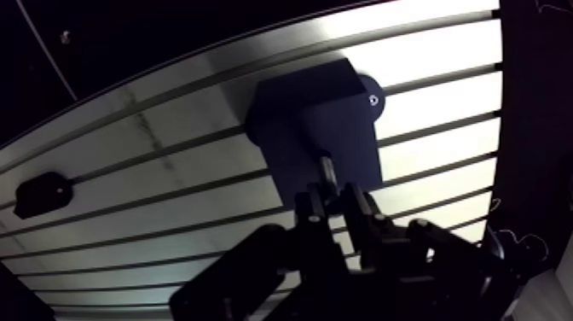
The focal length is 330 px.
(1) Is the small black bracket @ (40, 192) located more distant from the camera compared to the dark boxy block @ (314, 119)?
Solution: Yes
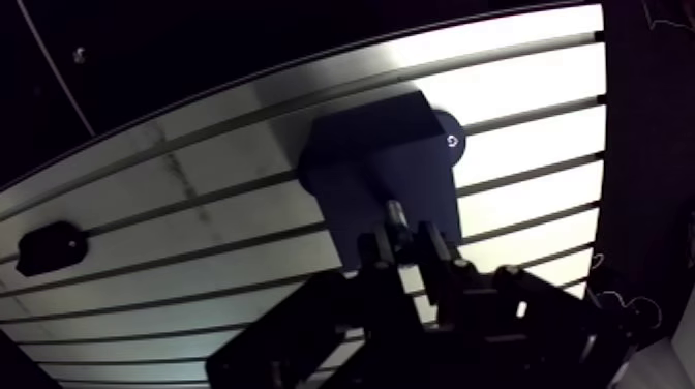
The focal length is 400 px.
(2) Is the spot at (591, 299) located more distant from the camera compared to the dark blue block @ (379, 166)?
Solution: Yes
